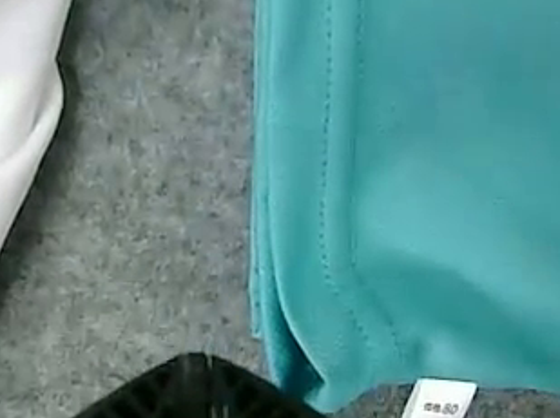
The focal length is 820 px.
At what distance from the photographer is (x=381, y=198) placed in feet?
0.59

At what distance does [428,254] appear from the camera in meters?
0.18

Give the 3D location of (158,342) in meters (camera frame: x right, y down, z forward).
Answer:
(-0.029, 0.032, 0.193)

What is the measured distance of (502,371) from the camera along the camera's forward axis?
188 mm

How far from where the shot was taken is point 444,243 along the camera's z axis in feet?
0.60

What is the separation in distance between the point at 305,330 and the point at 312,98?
48 mm

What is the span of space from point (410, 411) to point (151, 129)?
0.09 metres

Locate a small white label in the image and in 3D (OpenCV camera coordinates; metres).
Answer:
[439,408], at (0.038, 0.048, 0.197)

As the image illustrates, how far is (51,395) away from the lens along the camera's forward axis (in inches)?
7.70

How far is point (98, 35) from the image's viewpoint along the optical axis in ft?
0.56

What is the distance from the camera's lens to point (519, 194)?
0.18 m

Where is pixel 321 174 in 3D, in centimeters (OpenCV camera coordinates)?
(0.9, -0.7, 17.5)

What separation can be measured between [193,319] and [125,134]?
46mm

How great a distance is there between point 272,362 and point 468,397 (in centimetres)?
5.2

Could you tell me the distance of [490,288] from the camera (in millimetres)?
185
